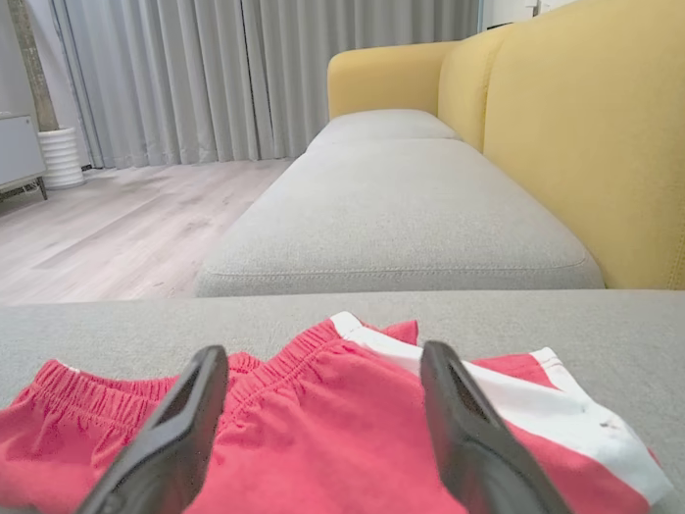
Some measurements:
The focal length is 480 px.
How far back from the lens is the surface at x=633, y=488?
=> 7.1 in
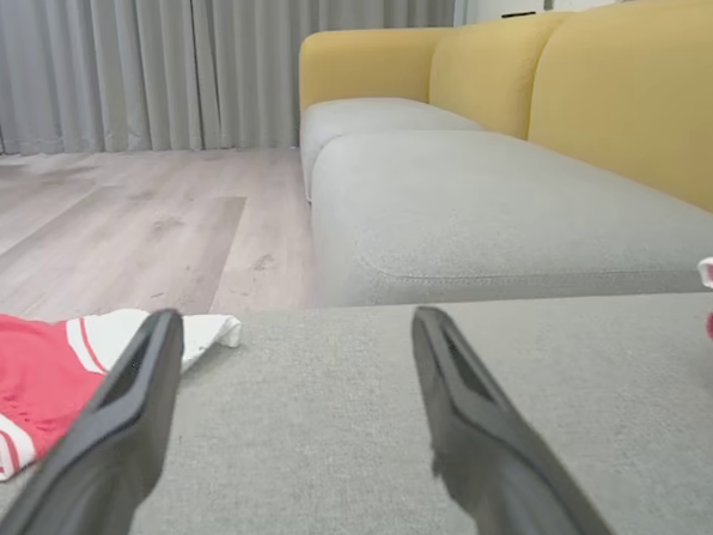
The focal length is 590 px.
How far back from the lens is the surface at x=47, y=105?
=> 135.8 in
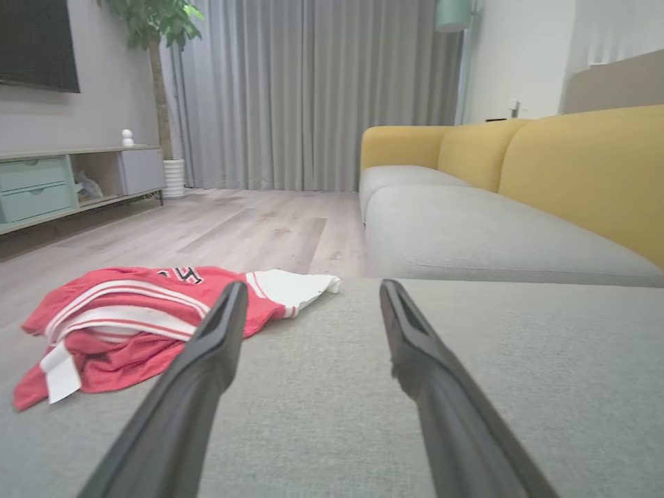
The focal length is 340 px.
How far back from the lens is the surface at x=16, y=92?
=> 72.2 in
